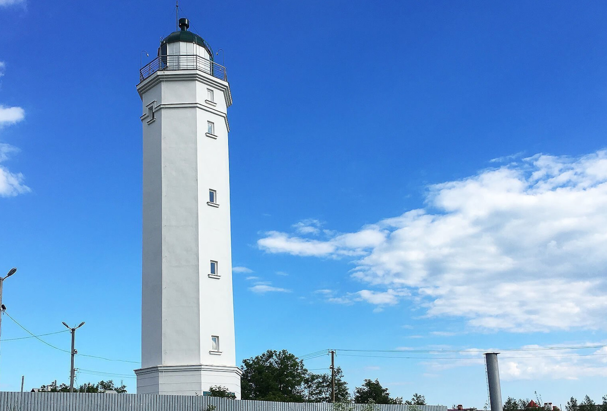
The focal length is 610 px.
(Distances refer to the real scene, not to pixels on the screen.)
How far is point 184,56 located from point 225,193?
700 centimetres

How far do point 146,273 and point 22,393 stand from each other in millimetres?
8206

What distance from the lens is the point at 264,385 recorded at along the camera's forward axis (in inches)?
1515

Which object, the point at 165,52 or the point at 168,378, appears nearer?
the point at 168,378

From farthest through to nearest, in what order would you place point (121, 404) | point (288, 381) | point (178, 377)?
point (288, 381) > point (178, 377) > point (121, 404)

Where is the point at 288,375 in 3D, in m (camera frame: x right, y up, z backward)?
(-0.97, -11.04, -39.15)

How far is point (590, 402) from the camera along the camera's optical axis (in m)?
48.6

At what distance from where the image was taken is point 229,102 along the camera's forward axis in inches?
1197

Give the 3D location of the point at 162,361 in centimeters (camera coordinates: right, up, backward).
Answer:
(-562, -621, -2411)

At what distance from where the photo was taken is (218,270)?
25959mm

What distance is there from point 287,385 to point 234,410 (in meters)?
18.3

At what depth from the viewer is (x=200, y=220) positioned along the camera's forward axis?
85.1 ft

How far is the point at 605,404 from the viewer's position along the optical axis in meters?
47.1

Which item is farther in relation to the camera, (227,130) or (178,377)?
(227,130)

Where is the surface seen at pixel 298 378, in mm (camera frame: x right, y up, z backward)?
(-358, -11368, -39541)

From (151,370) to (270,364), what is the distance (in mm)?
16075

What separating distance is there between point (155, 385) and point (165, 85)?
43.8 ft

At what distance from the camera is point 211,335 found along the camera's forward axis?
2471 centimetres

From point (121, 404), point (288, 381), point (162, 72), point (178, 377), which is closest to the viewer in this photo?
point (121, 404)

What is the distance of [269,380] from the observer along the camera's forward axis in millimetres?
38508

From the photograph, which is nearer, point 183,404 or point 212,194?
point 183,404

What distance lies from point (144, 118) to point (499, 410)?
22.5 m

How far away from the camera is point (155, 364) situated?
79.5 feet
